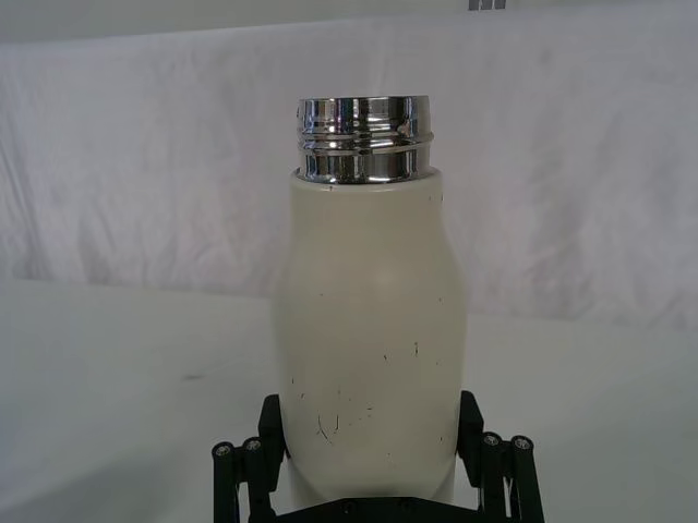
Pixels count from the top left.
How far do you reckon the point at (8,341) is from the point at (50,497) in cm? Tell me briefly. 26.0 cm or so.
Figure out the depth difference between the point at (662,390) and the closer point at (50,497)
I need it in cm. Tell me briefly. Roughly 7.6 cm farther from the camera.
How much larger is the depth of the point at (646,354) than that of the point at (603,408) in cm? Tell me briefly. 6.4 cm more distance.
